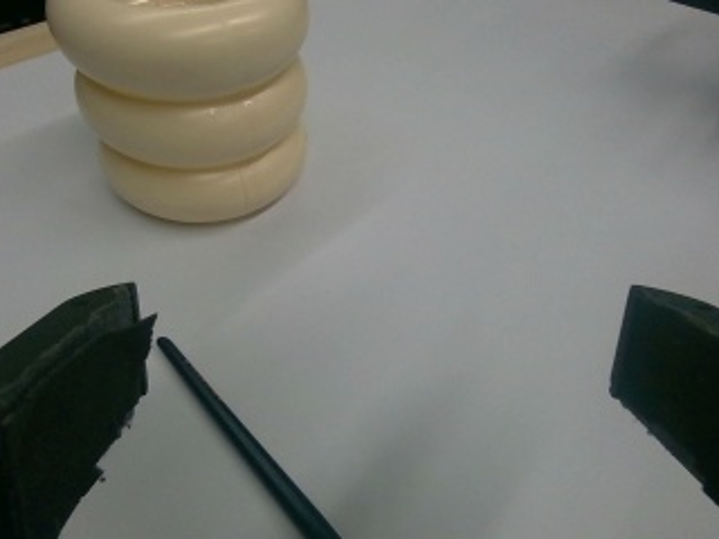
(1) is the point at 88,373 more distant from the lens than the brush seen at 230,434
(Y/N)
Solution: N.
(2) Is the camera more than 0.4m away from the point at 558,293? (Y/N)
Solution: N.
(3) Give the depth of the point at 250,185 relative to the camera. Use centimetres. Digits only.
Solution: 22.5
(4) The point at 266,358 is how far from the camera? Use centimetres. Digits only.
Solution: 19.4
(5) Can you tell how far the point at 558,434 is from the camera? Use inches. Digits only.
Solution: 7.4
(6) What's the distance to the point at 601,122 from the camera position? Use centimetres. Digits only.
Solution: 33.9
